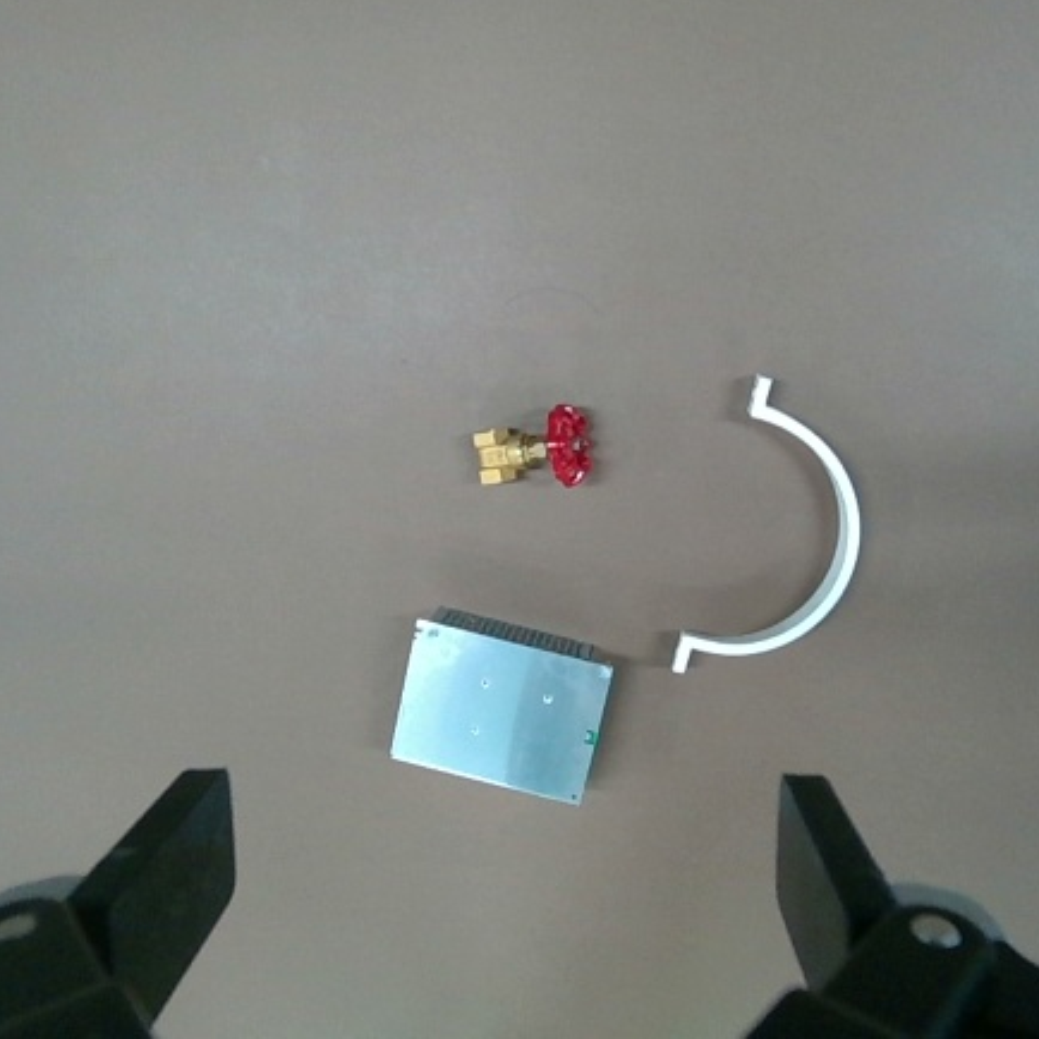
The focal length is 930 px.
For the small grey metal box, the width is 0.131 m.
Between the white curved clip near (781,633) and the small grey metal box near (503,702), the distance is 0.185 m.
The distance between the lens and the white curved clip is 0.597 m.
